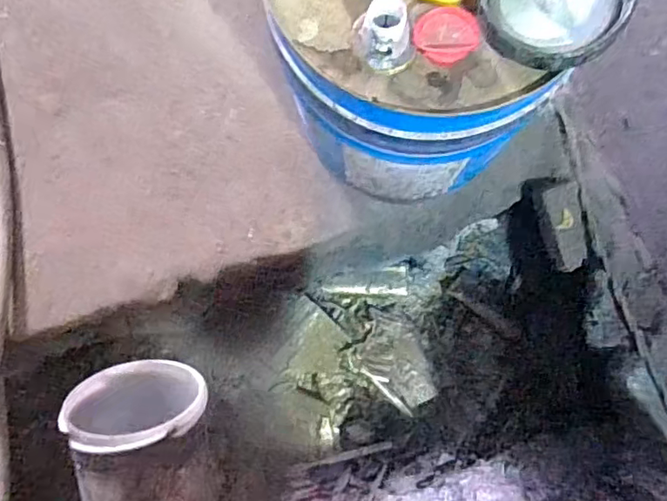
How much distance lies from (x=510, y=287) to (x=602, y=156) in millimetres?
324

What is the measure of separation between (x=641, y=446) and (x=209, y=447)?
25.50 inches

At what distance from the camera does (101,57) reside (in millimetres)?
790

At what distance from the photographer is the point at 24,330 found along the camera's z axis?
0.757m

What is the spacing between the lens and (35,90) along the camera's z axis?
78.2cm

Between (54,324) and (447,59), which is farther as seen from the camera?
(54,324)

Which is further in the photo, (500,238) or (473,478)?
(500,238)

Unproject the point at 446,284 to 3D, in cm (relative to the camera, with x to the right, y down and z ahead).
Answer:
(19.6, 5.9, 98.3)

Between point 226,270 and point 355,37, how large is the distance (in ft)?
1.369

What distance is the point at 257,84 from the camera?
77.4cm

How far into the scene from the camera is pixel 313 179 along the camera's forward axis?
75.2 cm

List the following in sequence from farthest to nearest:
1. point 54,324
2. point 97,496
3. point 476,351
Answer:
point 476,351
point 54,324
point 97,496

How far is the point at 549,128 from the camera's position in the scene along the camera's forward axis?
754 millimetres

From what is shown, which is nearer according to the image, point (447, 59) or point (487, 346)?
point (447, 59)

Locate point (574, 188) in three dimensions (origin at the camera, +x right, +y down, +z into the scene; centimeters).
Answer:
(31.8, -8.1, 74.4)

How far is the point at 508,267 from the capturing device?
39.11 inches

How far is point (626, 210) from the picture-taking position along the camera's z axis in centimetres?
70.8

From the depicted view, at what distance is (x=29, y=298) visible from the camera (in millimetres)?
762

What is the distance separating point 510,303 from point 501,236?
4.94 inches

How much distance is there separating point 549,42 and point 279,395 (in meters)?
0.701

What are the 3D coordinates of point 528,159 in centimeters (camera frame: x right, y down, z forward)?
(26.7, -12.4, 77.6)

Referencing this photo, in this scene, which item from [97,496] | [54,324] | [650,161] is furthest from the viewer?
[54,324]

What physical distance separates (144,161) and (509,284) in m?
0.621
